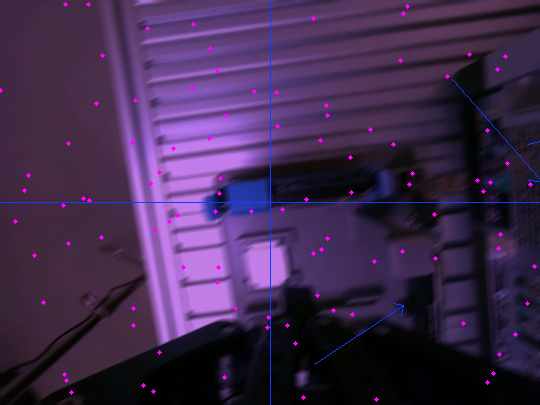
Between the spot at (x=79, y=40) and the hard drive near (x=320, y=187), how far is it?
About 1312 mm

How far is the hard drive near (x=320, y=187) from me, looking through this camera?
About 209 mm

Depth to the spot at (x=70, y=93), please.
About 1173 mm

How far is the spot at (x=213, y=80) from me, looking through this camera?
About 352 mm

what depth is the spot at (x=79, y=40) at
About 1157 mm

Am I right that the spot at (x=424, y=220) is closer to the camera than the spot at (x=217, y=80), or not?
Yes

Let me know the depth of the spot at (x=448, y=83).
About 350 mm

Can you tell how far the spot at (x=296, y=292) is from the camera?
About 143 mm

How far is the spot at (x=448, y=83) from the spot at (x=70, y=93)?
About 1250 mm

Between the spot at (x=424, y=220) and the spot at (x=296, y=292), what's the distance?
About 211 mm

